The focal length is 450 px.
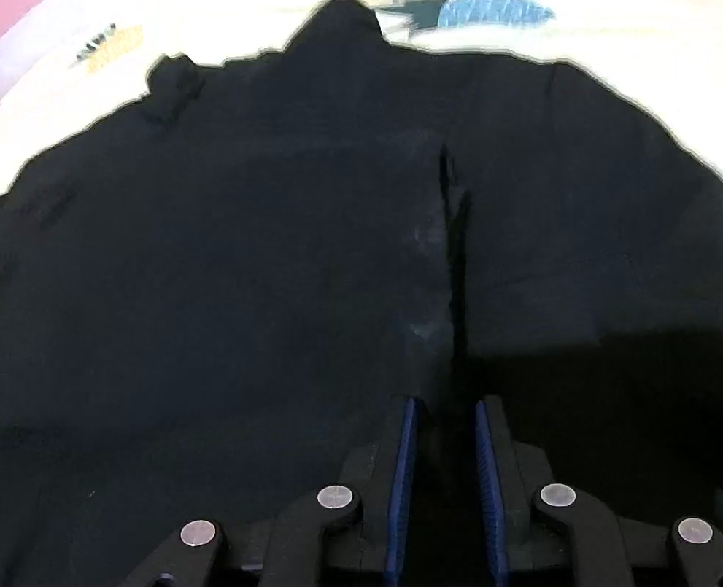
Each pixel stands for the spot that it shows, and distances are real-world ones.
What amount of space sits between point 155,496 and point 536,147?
0.646 feet

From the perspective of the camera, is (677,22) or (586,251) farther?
(677,22)

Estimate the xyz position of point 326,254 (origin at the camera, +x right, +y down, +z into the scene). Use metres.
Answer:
(-0.012, -0.014, 0.156)

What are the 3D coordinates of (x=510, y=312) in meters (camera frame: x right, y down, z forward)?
(0.046, 0.006, 0.135)

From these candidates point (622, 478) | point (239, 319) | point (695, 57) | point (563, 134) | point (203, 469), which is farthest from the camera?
point (695, 57)

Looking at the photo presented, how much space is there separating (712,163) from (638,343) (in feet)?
0.546

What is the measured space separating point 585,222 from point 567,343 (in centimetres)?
5.2

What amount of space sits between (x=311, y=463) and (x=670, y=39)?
39.8 cm

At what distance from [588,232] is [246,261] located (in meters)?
0.125

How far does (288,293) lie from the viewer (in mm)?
152

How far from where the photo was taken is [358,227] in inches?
6.22

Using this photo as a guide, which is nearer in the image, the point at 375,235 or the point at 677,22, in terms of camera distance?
the point at 375,235

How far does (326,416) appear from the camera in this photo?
0.130 m

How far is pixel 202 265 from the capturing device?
17.0 cm

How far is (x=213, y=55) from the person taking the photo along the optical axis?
1.262ft

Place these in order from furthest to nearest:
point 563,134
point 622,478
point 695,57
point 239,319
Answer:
1. point 695,57
2. point 563,134
3. point 239,319
4. point 622,478

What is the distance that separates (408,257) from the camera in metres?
0.147

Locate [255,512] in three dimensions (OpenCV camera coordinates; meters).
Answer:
(-0.033, 0.062, 0.117)

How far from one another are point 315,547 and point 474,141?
17.0 centimetres

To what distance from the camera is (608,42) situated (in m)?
0.272

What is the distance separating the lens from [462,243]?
0.508ft

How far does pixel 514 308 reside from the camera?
135 millimetres

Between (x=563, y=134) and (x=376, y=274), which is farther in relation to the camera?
(x=563, y=134)
